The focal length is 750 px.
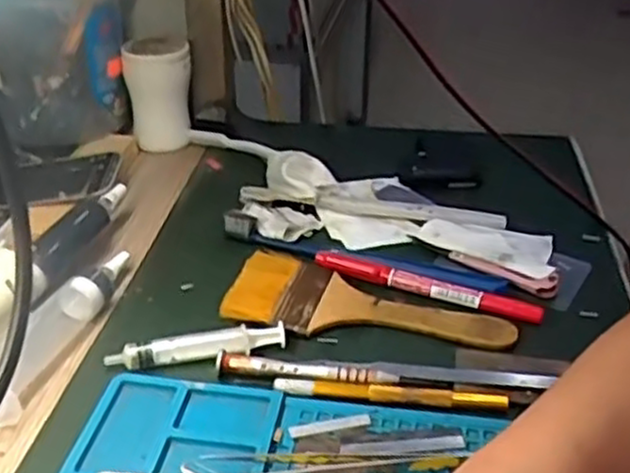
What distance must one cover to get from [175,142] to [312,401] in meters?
0.319

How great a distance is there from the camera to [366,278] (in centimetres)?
46.1

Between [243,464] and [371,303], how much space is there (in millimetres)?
135

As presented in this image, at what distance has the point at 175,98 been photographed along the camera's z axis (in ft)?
1.998

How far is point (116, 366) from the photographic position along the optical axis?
1.284ft

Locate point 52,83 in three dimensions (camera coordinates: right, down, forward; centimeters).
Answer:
(-19.8, -11.5, 56.6)

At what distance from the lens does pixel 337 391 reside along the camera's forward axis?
1.237 ft

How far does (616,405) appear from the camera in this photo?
0.288m

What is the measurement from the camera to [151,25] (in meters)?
0.645

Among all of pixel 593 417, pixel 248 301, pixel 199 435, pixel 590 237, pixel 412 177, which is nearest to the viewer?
pixel 593 417

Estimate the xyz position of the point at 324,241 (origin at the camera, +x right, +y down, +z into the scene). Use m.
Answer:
(0.006, 0.004, 0.504)

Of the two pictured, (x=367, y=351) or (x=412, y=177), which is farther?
(x=412, y=177)

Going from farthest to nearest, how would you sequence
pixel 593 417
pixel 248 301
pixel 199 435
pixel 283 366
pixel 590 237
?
pixel 590 237, pixel 248 301, pixel 283 366, pixel 199 435, pixel 593 417

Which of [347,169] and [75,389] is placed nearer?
[75,389]

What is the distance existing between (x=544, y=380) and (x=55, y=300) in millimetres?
272

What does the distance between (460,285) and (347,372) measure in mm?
100

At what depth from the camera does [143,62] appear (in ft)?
1.915

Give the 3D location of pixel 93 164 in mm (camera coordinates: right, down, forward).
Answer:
(-163, -53, 552)

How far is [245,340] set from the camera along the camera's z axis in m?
0.400

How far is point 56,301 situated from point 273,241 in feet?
0.462

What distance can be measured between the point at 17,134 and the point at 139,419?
309mm

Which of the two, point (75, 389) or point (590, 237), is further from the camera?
point (590, 237)

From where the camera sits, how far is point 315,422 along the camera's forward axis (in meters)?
0.362
